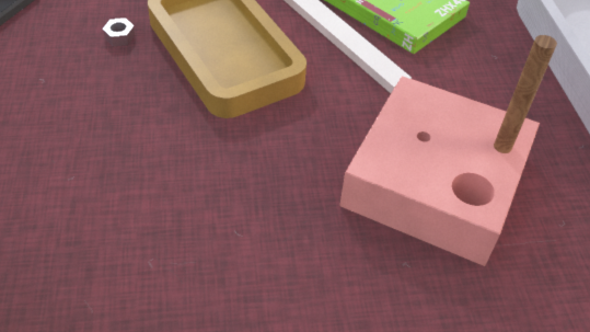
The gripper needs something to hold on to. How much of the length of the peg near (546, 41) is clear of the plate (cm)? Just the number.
7
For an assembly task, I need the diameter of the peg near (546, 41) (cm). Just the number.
1
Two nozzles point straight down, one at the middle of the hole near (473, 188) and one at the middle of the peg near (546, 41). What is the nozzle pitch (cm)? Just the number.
3
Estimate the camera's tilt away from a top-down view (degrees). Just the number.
40
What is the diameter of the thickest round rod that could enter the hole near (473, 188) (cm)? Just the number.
2
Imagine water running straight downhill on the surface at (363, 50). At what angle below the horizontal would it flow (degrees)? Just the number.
1
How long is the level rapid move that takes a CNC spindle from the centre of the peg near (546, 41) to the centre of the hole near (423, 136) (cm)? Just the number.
4
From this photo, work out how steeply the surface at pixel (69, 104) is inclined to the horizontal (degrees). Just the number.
0
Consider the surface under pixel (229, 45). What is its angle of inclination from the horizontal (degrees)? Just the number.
0
